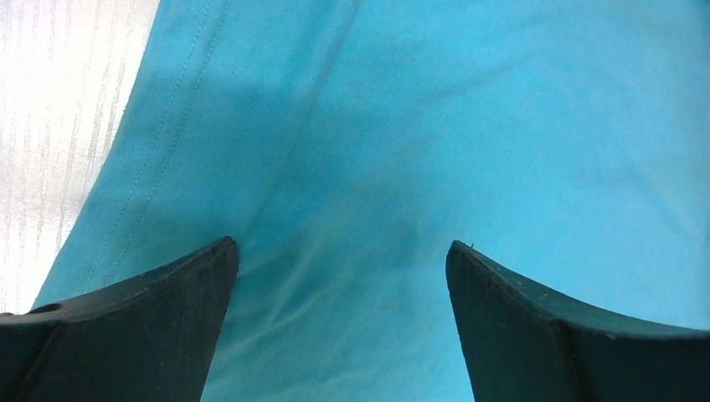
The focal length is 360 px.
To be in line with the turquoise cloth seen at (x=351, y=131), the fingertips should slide 0.4 centimetres right.
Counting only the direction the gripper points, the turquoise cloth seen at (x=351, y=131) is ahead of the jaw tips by 4.8 centimetres.
